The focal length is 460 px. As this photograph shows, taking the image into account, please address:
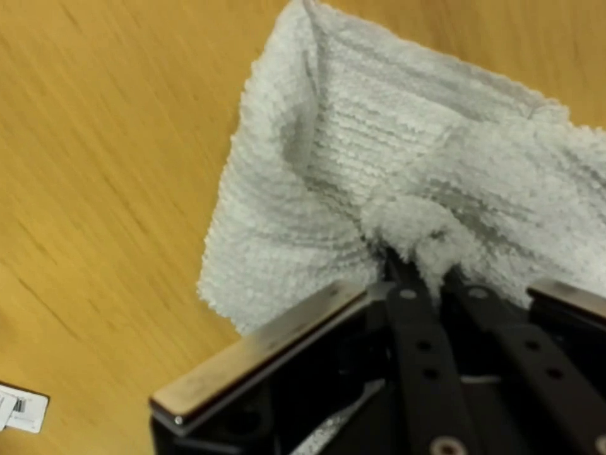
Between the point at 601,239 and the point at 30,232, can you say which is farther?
the point at 30,232

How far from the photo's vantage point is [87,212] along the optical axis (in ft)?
0.605

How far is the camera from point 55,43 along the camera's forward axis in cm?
15.5

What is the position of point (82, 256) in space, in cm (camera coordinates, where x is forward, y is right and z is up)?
(19.5, -8.8, -1.2)

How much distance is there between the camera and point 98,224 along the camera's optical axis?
0.611 feet

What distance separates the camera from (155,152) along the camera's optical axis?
16.9 cm

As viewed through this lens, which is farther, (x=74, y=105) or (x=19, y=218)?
(x=19, y=218)

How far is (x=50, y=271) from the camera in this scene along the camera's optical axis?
0.657ft

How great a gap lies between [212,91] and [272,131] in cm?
2.6

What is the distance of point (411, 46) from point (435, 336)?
9.0cm

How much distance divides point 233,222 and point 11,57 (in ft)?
0.290

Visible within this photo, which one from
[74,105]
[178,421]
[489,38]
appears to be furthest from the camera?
[74,105]

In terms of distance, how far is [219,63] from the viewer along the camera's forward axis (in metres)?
0.151

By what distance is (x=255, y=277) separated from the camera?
0.547ft

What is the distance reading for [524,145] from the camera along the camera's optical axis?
5.62 inches

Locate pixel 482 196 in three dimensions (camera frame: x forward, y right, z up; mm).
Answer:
(145, 58, 10)

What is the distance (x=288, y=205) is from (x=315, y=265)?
23mm

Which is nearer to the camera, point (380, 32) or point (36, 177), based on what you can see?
point (380, 32)

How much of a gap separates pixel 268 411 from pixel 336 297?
0.131ft

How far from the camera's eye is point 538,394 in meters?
0.076

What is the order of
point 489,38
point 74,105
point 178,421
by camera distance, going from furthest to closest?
point 74,105 → point 489,38 → point 178,421

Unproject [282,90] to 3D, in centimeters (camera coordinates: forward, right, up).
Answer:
(14.5, -0.6, 4.2)
